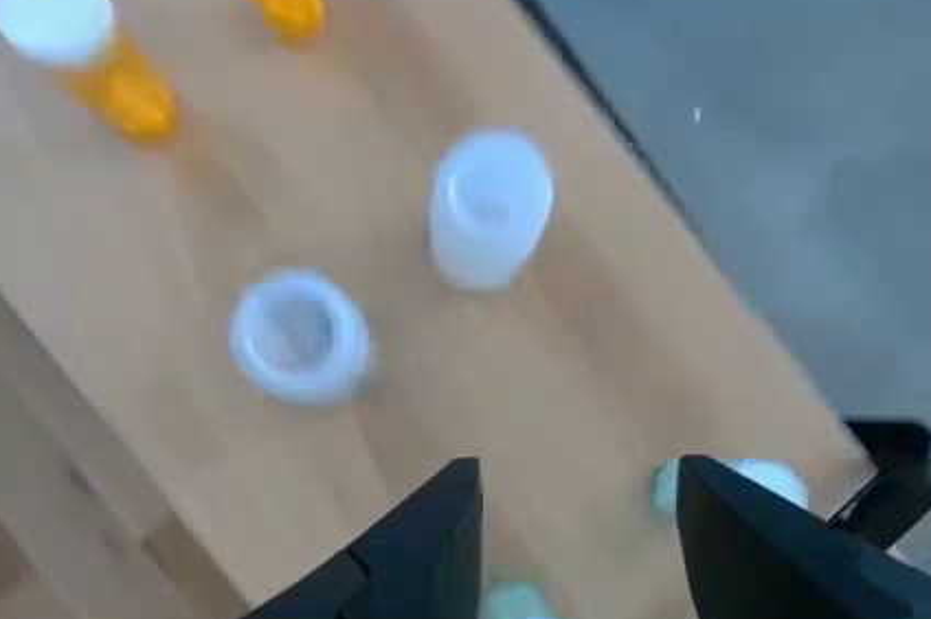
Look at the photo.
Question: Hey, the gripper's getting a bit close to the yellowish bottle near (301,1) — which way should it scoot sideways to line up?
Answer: Left.

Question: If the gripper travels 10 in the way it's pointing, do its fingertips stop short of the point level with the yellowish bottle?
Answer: No.

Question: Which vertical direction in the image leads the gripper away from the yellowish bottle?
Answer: Down.

